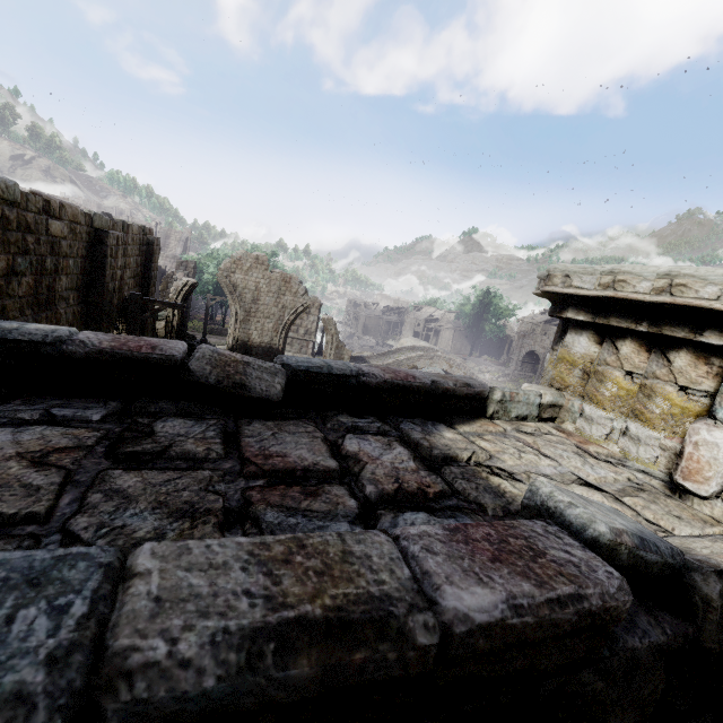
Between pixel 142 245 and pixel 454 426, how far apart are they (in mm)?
16344

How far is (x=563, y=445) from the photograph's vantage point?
2680 mm

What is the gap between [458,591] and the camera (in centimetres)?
74

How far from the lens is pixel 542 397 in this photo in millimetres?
3156

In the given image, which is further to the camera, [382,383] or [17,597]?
[382,383]

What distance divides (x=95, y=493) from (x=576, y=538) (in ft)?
5.03

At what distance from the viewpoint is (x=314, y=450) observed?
5.93ft

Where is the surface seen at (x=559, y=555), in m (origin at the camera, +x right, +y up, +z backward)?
(0.52, -0.50, -0.94)

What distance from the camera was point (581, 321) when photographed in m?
3.18

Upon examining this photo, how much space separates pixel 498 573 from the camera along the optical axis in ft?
2.69

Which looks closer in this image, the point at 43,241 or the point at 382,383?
the point at 382,383

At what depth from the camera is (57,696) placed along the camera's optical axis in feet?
1.52

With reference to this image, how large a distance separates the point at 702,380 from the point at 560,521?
2.12 metres

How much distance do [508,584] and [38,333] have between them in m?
2.31

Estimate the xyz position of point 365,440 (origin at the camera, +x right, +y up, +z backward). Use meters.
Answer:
(0.02, -0.45, -2.05)

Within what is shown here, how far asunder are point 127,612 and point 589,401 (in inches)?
132

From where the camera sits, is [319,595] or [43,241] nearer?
[319,595]

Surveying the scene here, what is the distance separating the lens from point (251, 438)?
5.86 ft

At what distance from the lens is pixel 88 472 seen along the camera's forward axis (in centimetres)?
129

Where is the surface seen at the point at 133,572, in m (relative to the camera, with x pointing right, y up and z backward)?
(-0.40, -0.37, -0.64)

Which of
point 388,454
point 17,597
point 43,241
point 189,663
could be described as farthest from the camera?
point 43,241

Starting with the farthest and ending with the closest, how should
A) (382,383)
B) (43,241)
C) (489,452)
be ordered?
(43,241) → (382,383) → (489,452)

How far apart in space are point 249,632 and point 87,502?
900mm
